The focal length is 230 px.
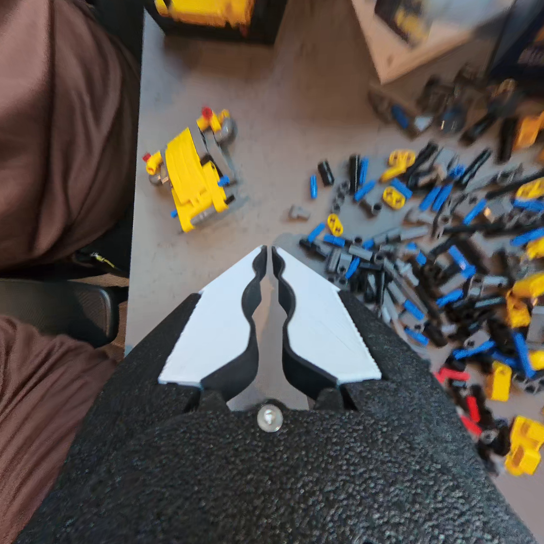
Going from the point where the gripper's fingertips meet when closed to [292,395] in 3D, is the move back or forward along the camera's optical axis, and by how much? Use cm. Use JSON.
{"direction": "forward", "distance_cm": 4.0}

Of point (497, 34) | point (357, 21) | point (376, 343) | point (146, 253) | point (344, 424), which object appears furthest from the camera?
point (146, 253)

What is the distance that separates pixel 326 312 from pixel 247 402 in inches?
6.39

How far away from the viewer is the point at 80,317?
0.259m

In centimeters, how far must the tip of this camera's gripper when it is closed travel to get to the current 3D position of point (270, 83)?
13.4

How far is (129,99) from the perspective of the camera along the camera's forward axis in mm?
291

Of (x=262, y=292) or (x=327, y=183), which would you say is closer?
(x=327, y=183)

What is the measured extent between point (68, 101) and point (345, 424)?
14.28 inches

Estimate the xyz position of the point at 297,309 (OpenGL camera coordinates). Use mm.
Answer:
(10, -14, -88)

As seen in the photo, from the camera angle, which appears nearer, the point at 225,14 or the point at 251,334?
the point at 251,334

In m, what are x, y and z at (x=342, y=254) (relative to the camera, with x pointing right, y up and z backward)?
(0.051, 0.013, -0.165)

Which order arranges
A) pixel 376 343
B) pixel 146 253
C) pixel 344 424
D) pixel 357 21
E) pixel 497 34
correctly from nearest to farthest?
pixel 344 424 < pixel 376 343 < pixel 497 34 < pixel 357 21 < pixel 146 253

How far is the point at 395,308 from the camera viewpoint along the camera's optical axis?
0.539ft

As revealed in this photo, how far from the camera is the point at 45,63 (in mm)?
212

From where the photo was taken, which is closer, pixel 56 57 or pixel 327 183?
pixel 327 183

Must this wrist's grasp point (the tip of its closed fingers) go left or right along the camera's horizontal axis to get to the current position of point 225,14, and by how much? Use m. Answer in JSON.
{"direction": "left", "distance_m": 0.030}

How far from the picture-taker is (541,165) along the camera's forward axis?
5.31 inches

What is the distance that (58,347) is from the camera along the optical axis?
214mm

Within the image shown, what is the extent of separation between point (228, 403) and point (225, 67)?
0.944 ft

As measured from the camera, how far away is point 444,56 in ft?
0.471

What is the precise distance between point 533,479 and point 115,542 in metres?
0.242

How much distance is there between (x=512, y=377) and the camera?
0.143m

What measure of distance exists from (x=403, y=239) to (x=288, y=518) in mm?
157

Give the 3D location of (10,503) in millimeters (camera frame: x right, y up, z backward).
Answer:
(-168, -149, -147)

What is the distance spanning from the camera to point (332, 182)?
165 mm

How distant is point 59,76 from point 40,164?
8.9cm

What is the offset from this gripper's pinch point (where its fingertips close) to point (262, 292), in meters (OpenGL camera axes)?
(-0.008, -0.032, -0.040)
